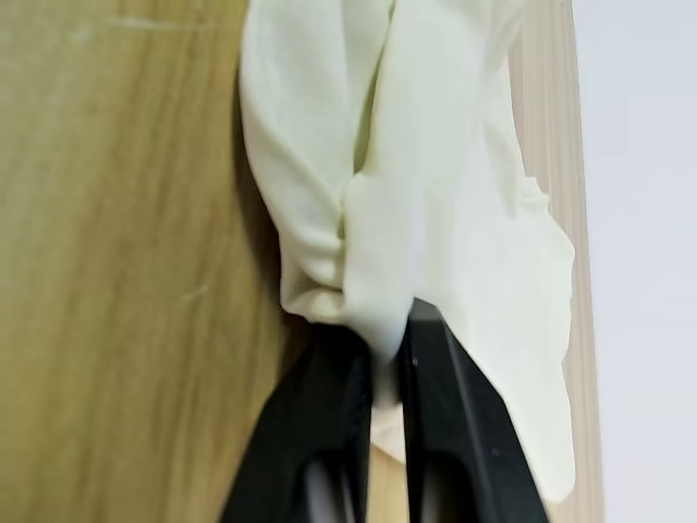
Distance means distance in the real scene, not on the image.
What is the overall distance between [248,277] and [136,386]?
3.1cm

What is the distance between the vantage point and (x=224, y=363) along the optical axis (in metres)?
0.07

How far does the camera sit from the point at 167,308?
6.8 cm

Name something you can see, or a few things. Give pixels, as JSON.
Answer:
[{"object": "bunched fabric", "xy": [381, 218]}]

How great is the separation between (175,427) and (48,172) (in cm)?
5.4

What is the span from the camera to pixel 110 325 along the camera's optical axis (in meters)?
0.06

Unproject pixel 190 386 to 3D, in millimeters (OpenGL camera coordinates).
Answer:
(-35, -22, -69)

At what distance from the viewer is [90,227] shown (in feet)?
0.21

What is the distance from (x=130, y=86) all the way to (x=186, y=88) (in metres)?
0.01

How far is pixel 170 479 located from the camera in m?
0.07

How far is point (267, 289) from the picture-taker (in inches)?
3.13

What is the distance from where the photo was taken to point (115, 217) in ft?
0.21

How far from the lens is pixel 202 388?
0.07m

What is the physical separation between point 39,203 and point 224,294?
0.117 feet

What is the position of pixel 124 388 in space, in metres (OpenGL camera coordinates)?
(-0.045, -0.021, -0.065)
